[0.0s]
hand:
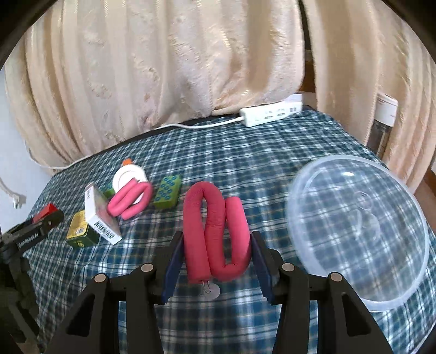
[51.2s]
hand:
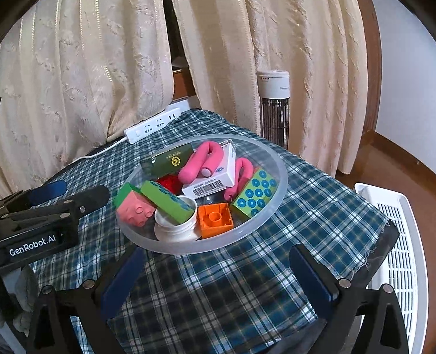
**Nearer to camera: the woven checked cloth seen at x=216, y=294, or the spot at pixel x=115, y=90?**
the woven checked cloth seen at x=216, y=294

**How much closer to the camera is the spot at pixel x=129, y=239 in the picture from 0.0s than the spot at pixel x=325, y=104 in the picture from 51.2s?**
23.7 inches

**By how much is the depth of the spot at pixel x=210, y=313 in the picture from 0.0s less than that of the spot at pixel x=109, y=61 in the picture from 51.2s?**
10.1 inches

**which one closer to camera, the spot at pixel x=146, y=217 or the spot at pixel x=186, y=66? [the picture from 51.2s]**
the spot at pixel x=146, y=217

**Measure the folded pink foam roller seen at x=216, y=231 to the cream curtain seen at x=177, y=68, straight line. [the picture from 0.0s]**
around 15.6 inches

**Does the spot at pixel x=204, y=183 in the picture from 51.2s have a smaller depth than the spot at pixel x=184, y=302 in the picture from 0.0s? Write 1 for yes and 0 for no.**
0

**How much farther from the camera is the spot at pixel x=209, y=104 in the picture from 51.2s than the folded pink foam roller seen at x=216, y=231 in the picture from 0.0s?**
19.5 inches

